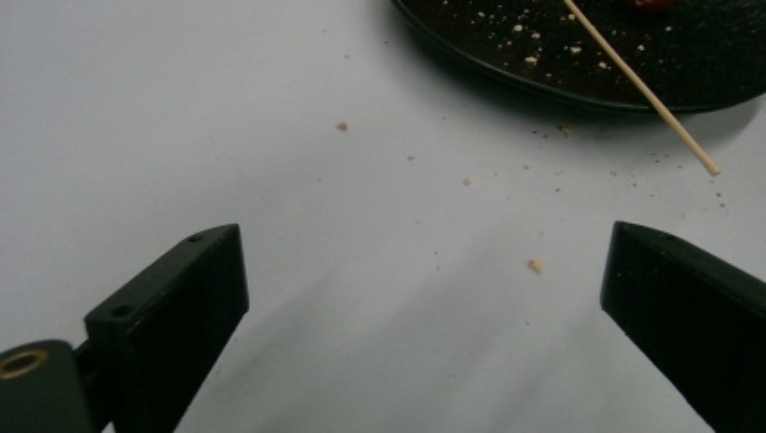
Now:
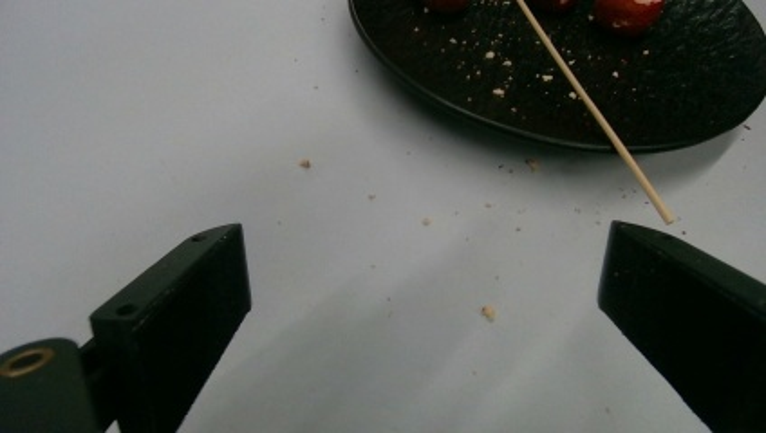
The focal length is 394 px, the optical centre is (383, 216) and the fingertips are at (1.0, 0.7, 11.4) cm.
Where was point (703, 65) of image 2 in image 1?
[726, 40]
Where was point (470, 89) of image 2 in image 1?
[503, 57]
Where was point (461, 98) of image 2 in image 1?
[497, 62]
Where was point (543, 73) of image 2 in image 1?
[571, 45]
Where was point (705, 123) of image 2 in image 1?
[736, 88]
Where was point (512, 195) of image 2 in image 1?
[548, 158]
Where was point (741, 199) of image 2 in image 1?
out of view
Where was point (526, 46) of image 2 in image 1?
[551, 21]
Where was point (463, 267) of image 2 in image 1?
[507, 224]
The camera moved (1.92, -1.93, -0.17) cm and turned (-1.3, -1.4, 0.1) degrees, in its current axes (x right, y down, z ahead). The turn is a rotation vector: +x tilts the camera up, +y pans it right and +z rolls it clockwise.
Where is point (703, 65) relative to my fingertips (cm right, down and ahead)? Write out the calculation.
Same point in image 1: (726, 40)
Lens distortion: small
With the camera's turn undone = (726, 40) rotated by (1.3, 1.4, -0.1) degrees = (747, 24)
Disparity in x = 747 − 703 = 44 px
Pixels from centre = 747 − 383 = 364 px
Depth = (focal length × move right − pixels from centre × move ahead) ÷ disparity = (394 × 1.92 − 364 × (-0.17)) ÷ 44 = (756.48 − (-61.88)) ÷ 44 = 818.36 ÷ 44 = 18.6 cm
Right of the camera ≈ 15.3 cm
Down from the camera ≈ -7.2 cm
Offset = (right, down, depth) − fingertips = (15.3, -7.2, 18.6) − (1.0, 0.7, 11.4) = (14.3, -7.9, 7.2) cm
Between the fingers? no
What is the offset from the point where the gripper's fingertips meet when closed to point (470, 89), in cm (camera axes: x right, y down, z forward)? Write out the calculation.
Same point in image 1: (503, 57)
Lens distortion: small
With the camera's turn undone = (503, 57) rotated by (1.3, 1.4, -0.1) degrees = (515, 45)
Disparity in x = 515 − 470 = 45 px
Pixels from centre = 515 − 383 = 132 px
Depth = (focal length × move right − pixels from centre × move ahead) ÷ disparity = (394 × 1.92 − 132 × (-0.17)) ÷ 45 = (756.48 − (-22.44)) ÷ 45 = 778.92 ÷ 45 = 17.3 cm
Right of the camera = (x − centre x) × depth ÷ focal length = (470 − 383) × 17.3 ÷ 394 = 3.8 cm
Down from the camera = (y − centre y) × depth ÷ focal length = (89 − 216) × 17.3 ÷ 394 = -5.6 cm
Offset = (right, down, depth) − fingertips = (3.8, -5.6, 17.3) − (1.0, 0.7, 11.4) = (2.8, -6.3, 5.9) cm
Between the fingers? no
